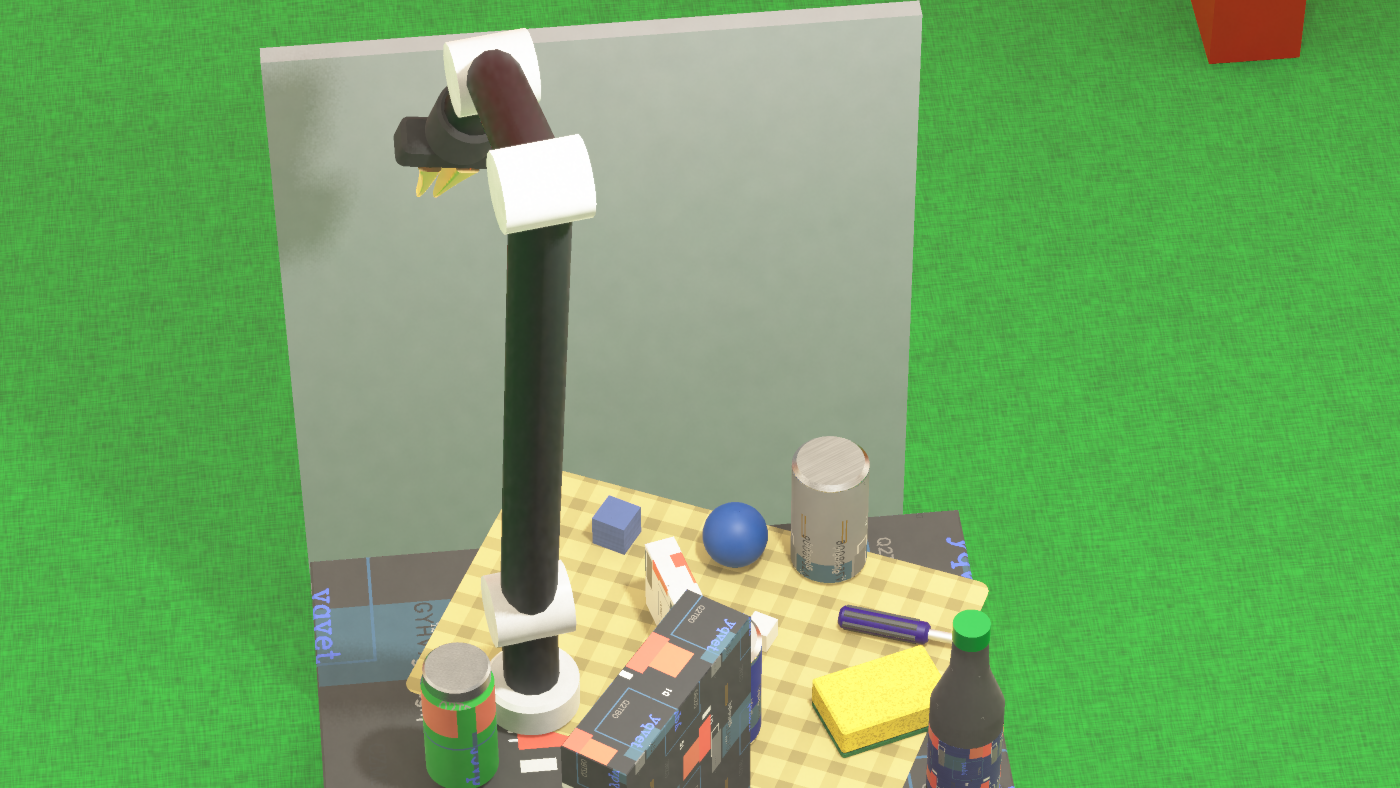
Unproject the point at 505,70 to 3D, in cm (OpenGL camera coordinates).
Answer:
(-15.1, 25.1, -351.6)

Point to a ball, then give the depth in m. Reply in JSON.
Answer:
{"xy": [735, 534], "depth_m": 3.871}

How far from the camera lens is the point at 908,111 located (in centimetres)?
410.1

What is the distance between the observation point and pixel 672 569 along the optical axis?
12.491 feet

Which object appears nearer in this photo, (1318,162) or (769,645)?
(769,645)

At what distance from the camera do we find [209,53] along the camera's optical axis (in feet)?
17.442

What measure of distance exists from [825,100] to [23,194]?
138.1 centimetres

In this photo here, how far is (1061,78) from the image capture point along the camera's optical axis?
17.316 feet

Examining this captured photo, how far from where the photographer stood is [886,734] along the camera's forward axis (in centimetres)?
375.7

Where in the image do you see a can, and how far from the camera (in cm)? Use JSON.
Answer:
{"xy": [829, 509], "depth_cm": 382.6}

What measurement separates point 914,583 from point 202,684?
1.008 metres

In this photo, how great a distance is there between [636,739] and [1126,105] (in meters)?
2.004

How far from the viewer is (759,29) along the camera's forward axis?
158.02 inches

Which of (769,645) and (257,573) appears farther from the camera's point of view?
(257,573)

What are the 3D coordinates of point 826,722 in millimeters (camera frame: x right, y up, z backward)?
(105, -274, -3771)

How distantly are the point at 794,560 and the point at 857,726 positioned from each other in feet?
0.696

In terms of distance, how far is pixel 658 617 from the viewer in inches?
151.50

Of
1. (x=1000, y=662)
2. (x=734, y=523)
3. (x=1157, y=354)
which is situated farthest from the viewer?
(x=1157, y=354)

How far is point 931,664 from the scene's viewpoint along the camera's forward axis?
12.425 feet
